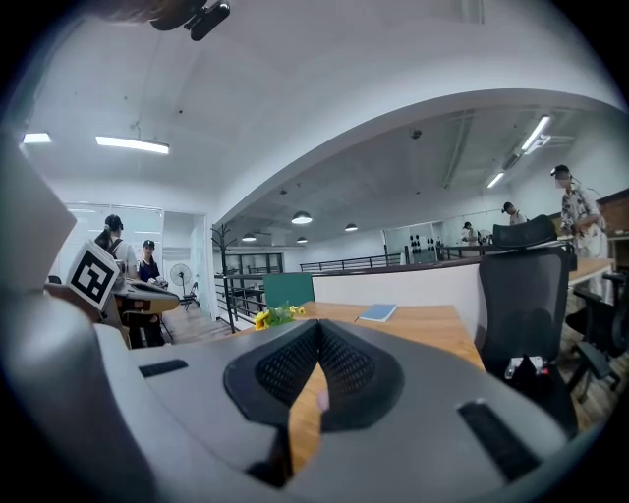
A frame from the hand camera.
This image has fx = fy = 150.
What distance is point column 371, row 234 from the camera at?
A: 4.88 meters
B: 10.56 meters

A

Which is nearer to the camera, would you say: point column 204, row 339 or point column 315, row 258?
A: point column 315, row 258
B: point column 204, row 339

B

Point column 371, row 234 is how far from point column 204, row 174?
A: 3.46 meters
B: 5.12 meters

B

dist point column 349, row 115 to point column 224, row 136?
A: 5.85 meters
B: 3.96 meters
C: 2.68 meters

C

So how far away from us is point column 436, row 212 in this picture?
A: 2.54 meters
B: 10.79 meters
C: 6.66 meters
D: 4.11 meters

D

